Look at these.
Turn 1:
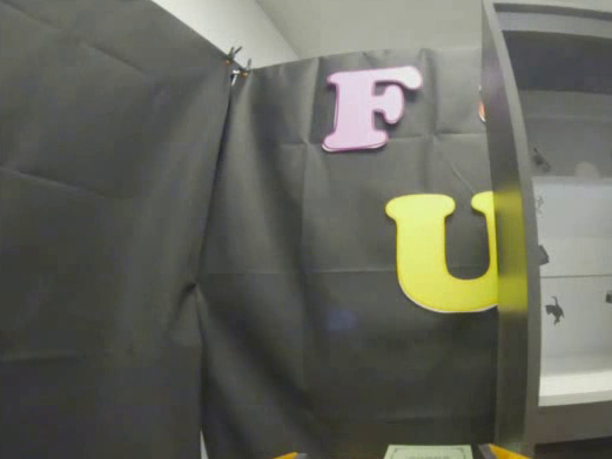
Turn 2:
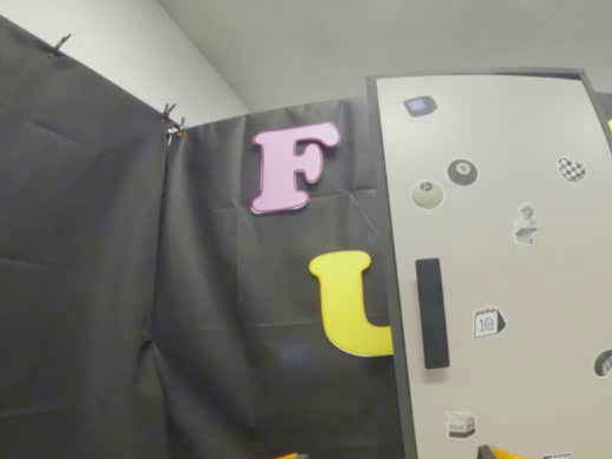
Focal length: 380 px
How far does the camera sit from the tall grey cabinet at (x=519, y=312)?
0.428 m
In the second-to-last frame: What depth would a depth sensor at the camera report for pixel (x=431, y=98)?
1.033 m
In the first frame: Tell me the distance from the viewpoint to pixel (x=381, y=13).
2.214 m
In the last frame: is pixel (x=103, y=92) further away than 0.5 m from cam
Yes
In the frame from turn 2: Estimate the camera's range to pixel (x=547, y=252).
0.435 m
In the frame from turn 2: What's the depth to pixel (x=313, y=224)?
1.140 m
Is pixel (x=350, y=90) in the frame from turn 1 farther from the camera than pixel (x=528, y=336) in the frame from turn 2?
Yes
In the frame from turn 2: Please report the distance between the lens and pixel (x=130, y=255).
1.128 m
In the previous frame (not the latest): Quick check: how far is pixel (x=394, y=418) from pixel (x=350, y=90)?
1.087 m
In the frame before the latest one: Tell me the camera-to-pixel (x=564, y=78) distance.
0.574 m
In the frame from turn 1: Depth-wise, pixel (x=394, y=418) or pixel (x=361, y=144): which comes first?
Pixel (x=394, y=418)
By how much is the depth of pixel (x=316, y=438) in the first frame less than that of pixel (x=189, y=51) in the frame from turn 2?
1.443 m
